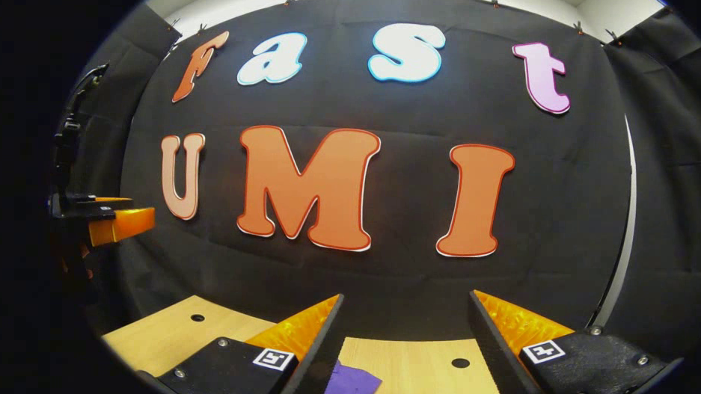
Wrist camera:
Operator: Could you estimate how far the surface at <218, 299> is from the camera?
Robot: approx. 68.8 centimeters
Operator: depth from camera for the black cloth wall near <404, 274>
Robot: approx. 53.4 centimeters
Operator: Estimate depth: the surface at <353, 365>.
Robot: approx. 49.1 centimeters
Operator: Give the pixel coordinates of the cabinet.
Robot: not visible
